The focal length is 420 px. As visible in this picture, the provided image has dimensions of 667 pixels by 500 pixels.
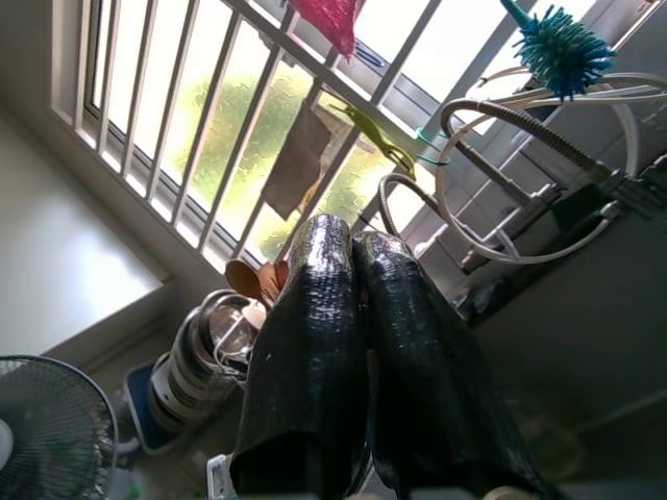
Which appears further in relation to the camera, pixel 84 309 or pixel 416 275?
pixel 84 309

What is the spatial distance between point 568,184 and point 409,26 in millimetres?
355

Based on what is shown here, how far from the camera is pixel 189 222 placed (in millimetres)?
1185

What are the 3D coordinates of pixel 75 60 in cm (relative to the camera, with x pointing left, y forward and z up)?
(71.2, 115.4, 50.9)

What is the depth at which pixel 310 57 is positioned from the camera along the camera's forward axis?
0.768 meters

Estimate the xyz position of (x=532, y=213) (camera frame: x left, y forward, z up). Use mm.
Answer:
(-264, 559, 43)

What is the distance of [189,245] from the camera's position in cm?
115.4

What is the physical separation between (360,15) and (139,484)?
3.918ft

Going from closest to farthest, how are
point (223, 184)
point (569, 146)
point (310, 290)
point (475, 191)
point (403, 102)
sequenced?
point (310, 290), point (569, 146), point (475, 191), point (403, 102), point (223, 184)

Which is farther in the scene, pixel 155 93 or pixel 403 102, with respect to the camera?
pixel 155 93

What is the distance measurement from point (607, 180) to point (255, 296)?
27.07 inches

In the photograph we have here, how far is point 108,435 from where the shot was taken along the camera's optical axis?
0.761 meters

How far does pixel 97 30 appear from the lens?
1085mm

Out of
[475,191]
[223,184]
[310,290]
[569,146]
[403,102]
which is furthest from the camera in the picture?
[223,184]

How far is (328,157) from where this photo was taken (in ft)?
2.662

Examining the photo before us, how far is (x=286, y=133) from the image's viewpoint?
2.994 ft

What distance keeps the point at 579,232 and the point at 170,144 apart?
0.969 metres

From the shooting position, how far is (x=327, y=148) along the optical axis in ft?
2.630

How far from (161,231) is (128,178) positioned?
178mm

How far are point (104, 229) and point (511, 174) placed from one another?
44.94 inches

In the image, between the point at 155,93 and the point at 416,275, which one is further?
the point at 155,93

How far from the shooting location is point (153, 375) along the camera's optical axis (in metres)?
1.173

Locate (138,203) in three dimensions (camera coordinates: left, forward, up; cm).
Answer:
(56.2, 120.5, 12.0)
